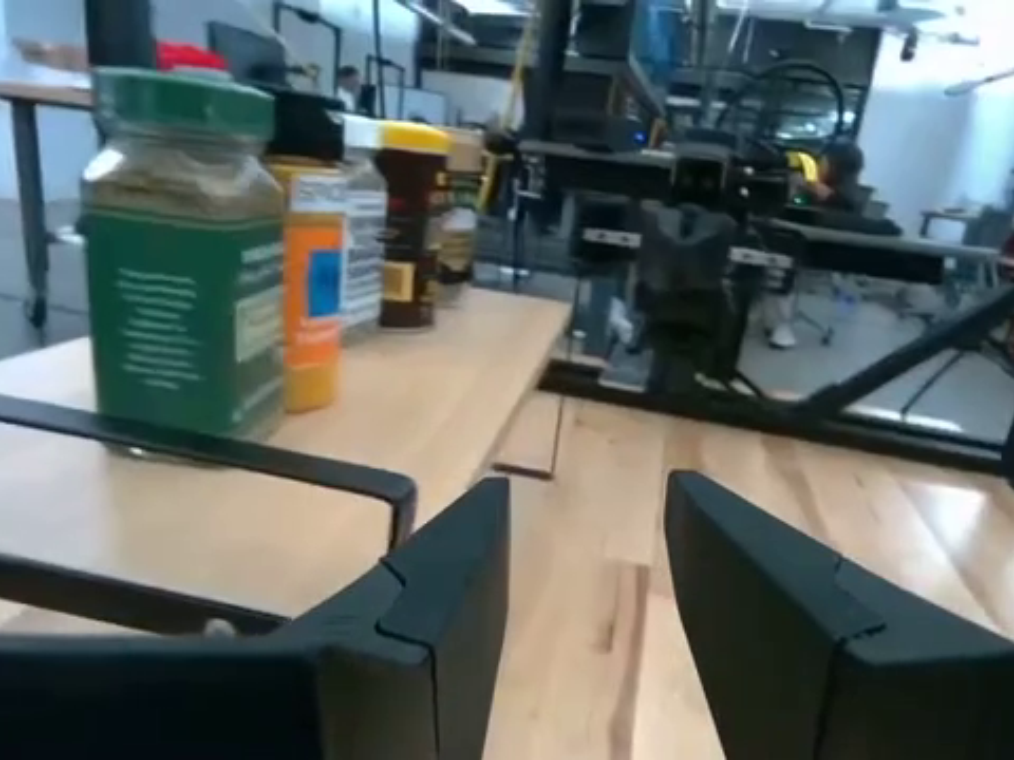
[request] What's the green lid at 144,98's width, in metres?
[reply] 0.014 metres
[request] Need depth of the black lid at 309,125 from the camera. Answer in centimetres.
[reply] Roughly 22.2 centimetres from the viewpoint.
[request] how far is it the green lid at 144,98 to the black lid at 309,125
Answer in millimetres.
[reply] 59 millimetres or so.
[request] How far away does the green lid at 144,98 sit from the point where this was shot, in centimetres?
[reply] It's roughly 17.0 centimetres from the lens.
